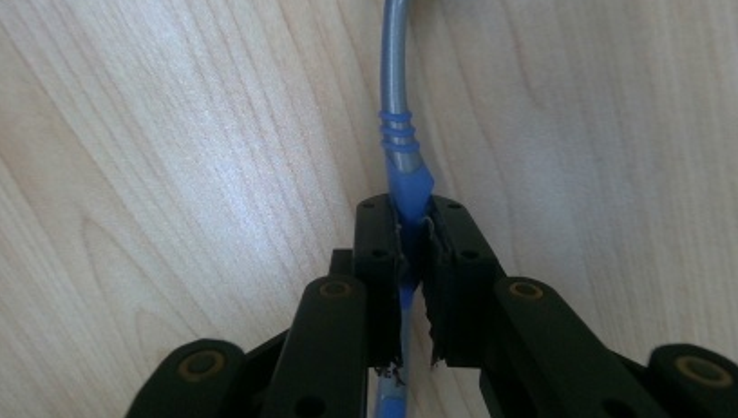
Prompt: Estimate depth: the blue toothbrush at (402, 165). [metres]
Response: Approx. 0.08 meters

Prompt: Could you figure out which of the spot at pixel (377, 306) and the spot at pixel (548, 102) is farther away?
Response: The spot at pixel (548, 102)

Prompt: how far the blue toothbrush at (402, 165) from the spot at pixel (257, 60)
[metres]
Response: Approx. 0.05 meters

